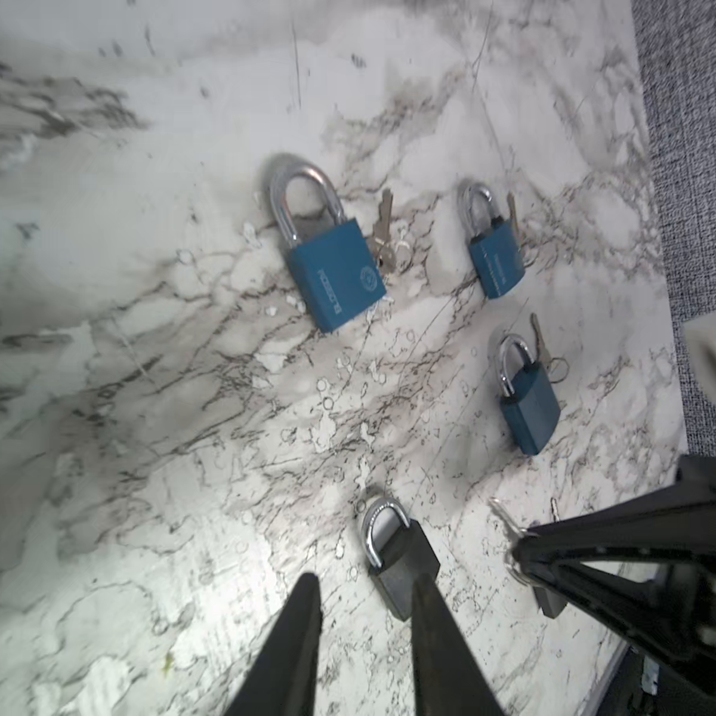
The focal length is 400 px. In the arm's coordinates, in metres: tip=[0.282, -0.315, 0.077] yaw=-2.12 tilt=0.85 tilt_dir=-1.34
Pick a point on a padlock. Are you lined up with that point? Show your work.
Padlock: at (403, 567)
Spot straight below the gripper: (359, 599)
Error right in the image ~ 0.072 m
Error up in the image ~ -0.026 m, ignoring height (the point only appears above the landing spot because of the viewpoint)
Image right, in the arm's axes = (cos(yaw), sin(yaw)) = (cos(-2.12), sin(-2.12)) = (-0.522, -0.853)
Image up, in the arm's axes = (-sin(yaw), cos(yaw)) = (0.853, -0.522)
Move = error right * image right + error up * image up = 0.072 * (-0.522, -0.853) + (-0.026) * (0.853, -0.522) = (-0.060, -0.048) m
Goal = tip + move = (0.282, -0.315) + (-0.060, -0.048) = (0.222, -0.363) m
Distance to move = sqrt((-0.060)**2 + (-0.048)**2) = 0.077 m
Lined up (within 0.02 m)? 0.077 >= 0.02, so no
